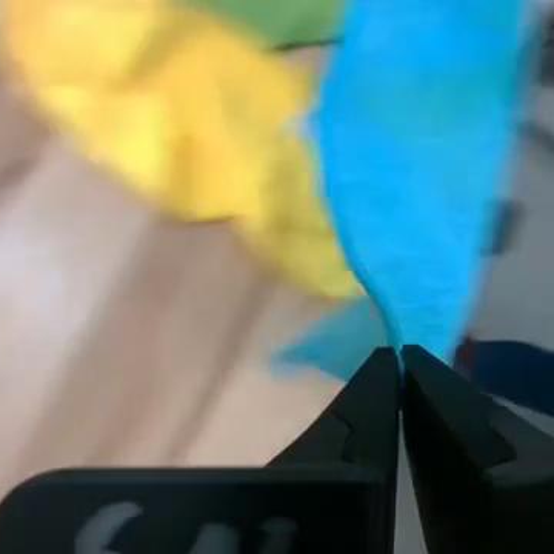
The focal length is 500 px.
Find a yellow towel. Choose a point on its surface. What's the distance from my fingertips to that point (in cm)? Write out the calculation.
Where the fingertips would meet: at (395, 369), depth ~ 11.0 cm
Yellow towel: at (179, 105), depth ~ 38.1 cm
Forward = object depth - fingertip depth = 38.1 - 11.0 = 27.1 cm
Right of the fingertips ~ -14.1 cm
Down from the fingertips ~ -15.5 cm
Total distance = sqrt(forward**2 + right**2 + down**2) = sqrt(27.1**2 + (-14.1)**2 + (-15.5)**2) = 34.3 cm
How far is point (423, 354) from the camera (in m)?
0.099
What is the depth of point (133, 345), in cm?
35.7
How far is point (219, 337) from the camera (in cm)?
37.7
